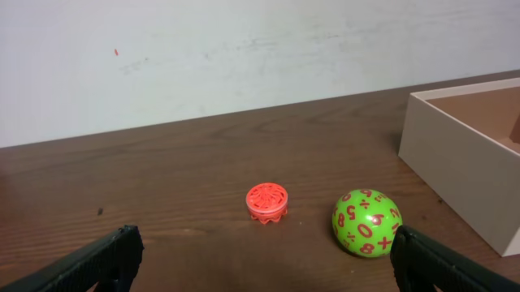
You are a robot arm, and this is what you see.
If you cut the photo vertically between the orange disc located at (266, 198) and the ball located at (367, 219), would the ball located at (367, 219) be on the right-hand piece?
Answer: yes
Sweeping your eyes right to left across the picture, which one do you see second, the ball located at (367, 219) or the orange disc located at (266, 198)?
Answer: the orange disc
